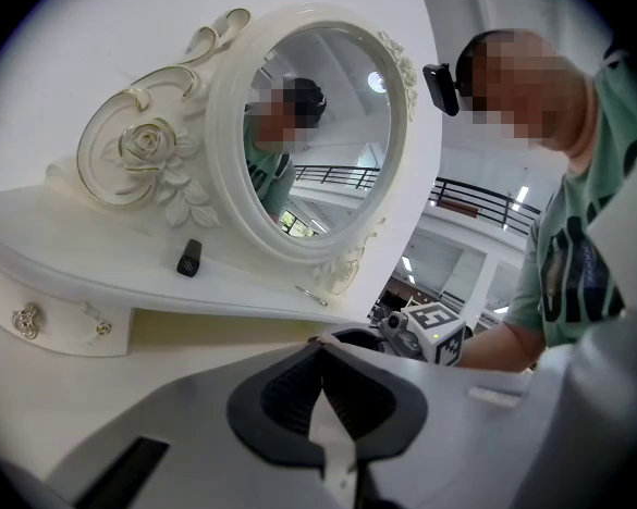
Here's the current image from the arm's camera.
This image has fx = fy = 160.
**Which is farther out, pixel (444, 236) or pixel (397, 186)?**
pixel (444, 236)

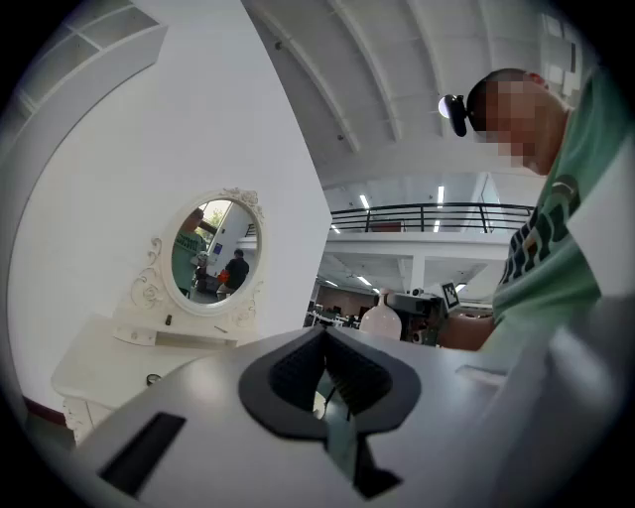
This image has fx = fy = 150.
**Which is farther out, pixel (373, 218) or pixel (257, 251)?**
pixel (373, 218)

